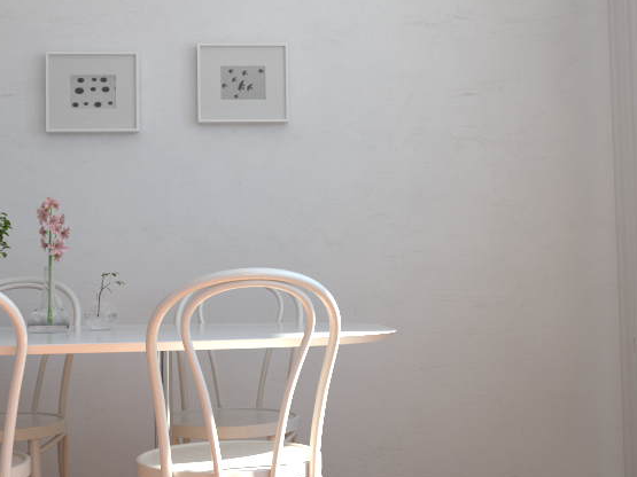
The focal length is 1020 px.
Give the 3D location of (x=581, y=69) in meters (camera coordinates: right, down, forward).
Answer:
(0.94, -0.61, 3.64)

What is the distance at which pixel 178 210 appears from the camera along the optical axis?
349 centimetres

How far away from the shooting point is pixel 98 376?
3.44m

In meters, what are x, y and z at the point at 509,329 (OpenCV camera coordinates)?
(0.67, 0.32, 3.58)

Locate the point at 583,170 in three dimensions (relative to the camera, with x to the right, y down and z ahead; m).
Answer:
(0.94, -0.24, 3.63)

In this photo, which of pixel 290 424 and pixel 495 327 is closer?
pixel 290 424

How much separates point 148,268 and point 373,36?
113 cm

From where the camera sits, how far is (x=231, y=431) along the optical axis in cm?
266

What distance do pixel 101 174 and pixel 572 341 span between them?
1739mm

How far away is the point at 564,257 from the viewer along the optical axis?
3608 millimetres

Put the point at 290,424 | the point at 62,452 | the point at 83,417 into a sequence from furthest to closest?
the point at 83,417, the point at 62,452, the point at 290,424

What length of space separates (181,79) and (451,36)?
3.16ft

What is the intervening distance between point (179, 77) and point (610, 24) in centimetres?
148

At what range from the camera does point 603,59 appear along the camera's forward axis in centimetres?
365

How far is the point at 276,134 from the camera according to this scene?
353 cm

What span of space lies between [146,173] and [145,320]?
503 mm

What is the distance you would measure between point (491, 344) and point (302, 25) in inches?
51.2

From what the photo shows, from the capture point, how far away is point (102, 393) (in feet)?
11.3

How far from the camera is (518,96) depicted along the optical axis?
11.9 ft

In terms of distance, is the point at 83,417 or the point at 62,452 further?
the point at 83,417

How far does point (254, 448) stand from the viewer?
2.33 m

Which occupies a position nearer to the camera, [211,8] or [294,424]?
[294,424]

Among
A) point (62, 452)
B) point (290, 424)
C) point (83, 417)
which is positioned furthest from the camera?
point (83, 417)
